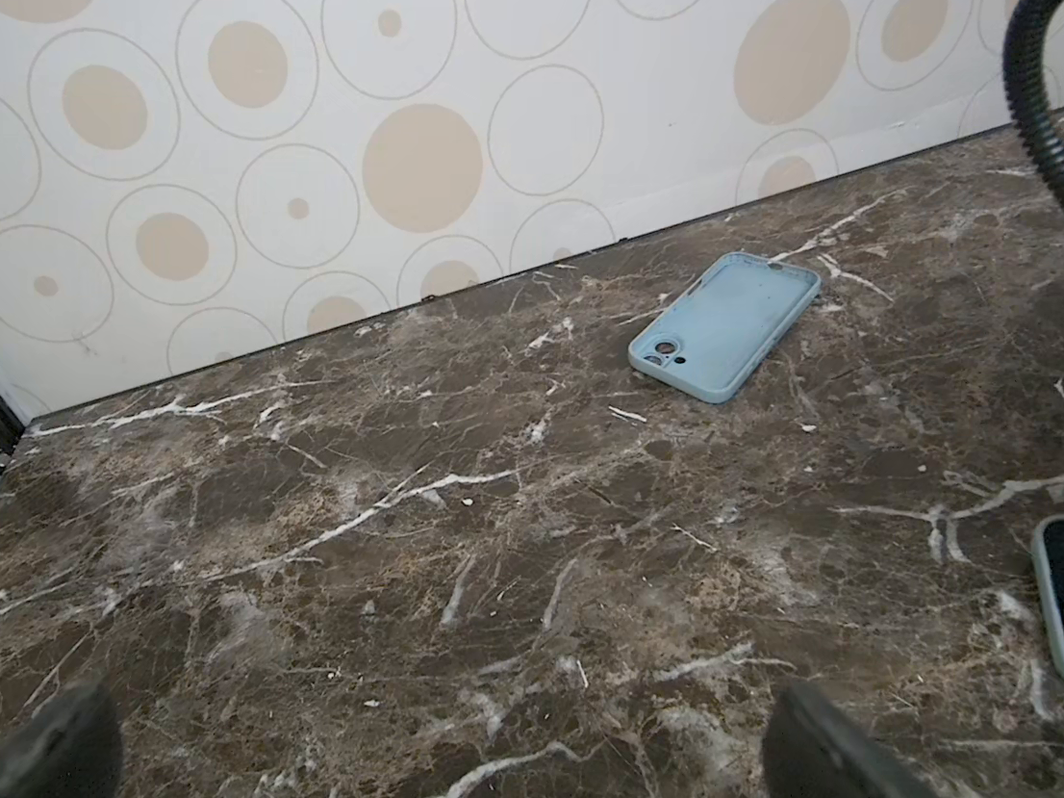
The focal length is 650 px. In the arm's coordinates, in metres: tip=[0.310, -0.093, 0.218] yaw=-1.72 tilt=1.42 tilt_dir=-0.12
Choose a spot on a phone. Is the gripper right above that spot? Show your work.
Phone: pixel (715, 333)
Where the gripper would land: below the image
Gap right in the image ≈ 0.161 m
Gap up in the image ≈ 0.331 m
Image right, in the arm's axes = (cos(yaw), sin(yaw)) = (cos(-1.72), sin(-1.72)) = (-0.149, -0.989)
Image up, in the arm's axes = (-sin(yaw), cos(yaw)) = (0.989, -0.149)
Move = gap right * image right + gap up * image up = 0.161 * (-0.149, -0.989) + 0.331 * (0.989, -0.149) = (0.303, -0.209) m
Target = tip + move = (0.310, -0.093) + (0.303, -0.209) = (0.613, -0.302) m
Distance to move = sqrt(0.303^2 + (-0.209)^2) = 0.368 m
Lined up (within 0.02 m)? 0.368 >= 0.02, so no
